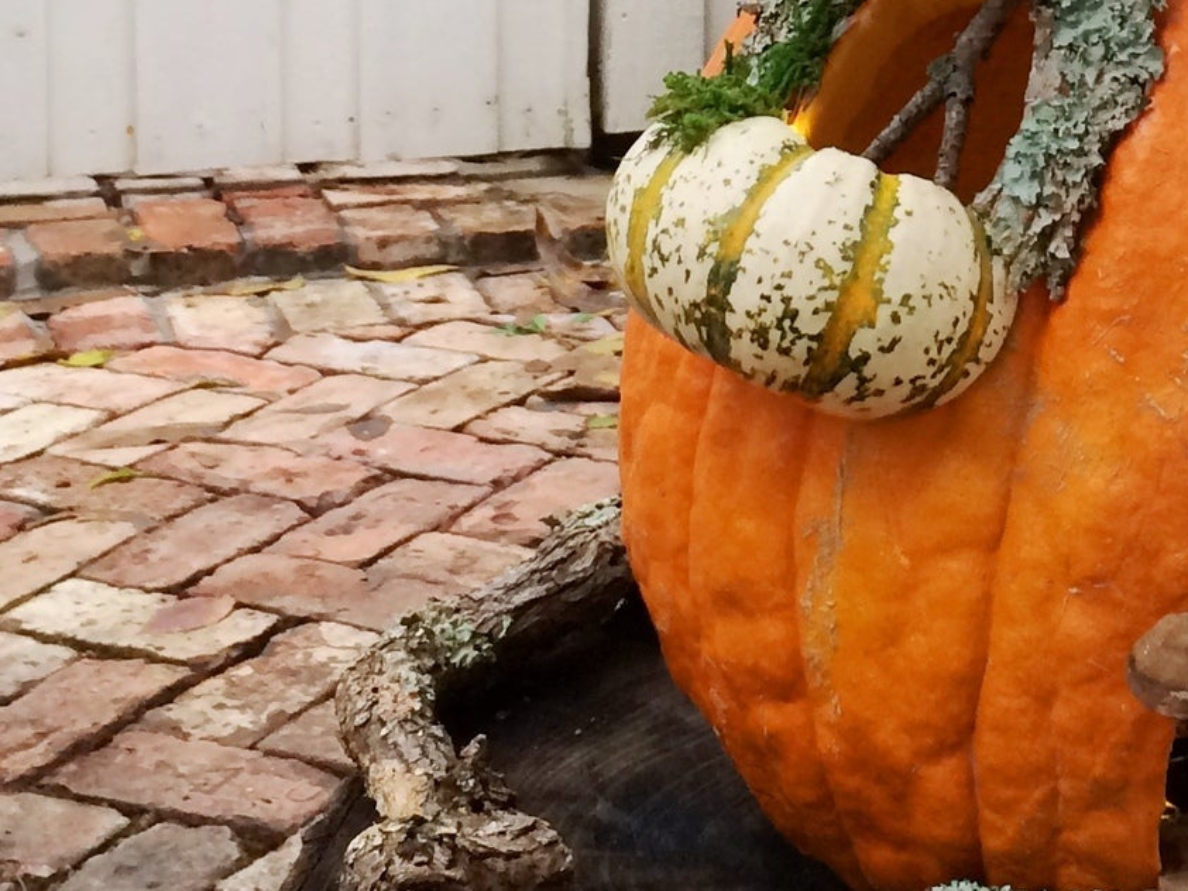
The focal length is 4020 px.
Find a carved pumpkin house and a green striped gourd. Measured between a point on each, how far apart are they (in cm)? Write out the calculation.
Carved pumpkin house: pixel (1174, 384), depth ≈ 105.5 cm
Green striped gourd: pixel (810, 268), depth ≈ 101.4 cm
Offset in the image plane ≈ 9.9 cm
Depth offset = 105.5 - 101.4 = 4.1 cm
Total distance = √(offset in the image plane² + depth offset²) = √(9.9² + 4.1²) = 10.7 cm
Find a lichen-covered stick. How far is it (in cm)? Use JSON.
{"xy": [445, 788], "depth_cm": 114.2}
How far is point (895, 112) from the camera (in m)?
1.216
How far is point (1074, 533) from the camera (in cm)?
105.5
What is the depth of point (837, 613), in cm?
108.5
